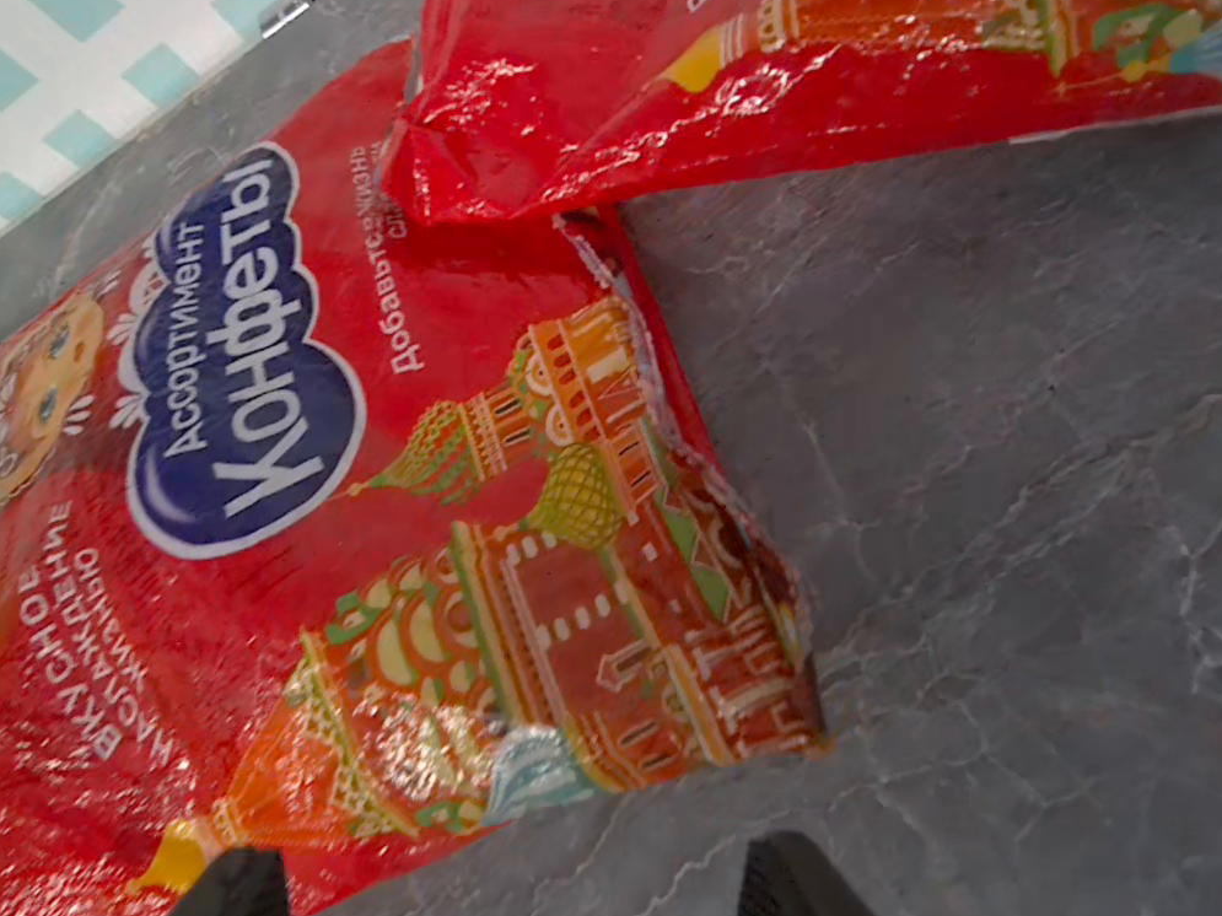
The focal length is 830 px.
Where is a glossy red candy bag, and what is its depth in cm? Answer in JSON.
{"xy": [386, 593], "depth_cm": 17.3}
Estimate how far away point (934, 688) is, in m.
0.151
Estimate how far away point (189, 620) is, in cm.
18.7
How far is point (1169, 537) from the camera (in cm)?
14.0
